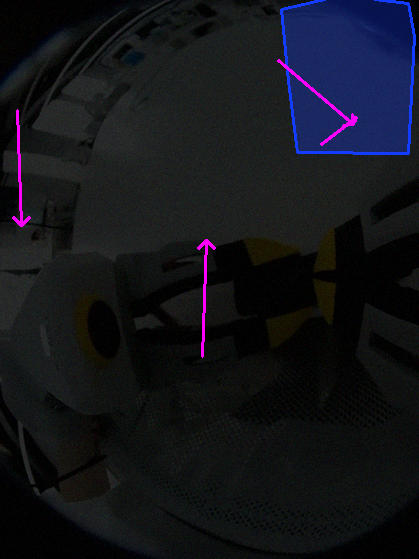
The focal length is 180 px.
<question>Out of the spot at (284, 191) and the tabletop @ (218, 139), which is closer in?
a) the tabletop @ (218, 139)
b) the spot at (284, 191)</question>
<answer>b) the spot at (284, 191)</answer>
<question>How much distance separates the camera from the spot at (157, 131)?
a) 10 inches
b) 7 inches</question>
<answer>a) 10 inches</answer>
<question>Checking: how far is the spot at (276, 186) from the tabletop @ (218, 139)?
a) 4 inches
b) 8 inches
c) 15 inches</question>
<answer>a) 4 inches</answer>
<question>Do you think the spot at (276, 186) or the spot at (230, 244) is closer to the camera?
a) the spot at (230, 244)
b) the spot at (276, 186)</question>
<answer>a) the spot at (230, 244)</answer>
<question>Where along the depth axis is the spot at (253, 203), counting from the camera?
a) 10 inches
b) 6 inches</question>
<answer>b) 6 inches</answer>
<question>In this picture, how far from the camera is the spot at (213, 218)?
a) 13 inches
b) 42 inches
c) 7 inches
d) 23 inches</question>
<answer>c) 7 inches</answer>
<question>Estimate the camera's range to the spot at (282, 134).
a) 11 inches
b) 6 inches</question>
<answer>b) 6 inches</answer>
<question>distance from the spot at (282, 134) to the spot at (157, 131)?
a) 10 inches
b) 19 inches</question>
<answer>a) 10 inches</answer>
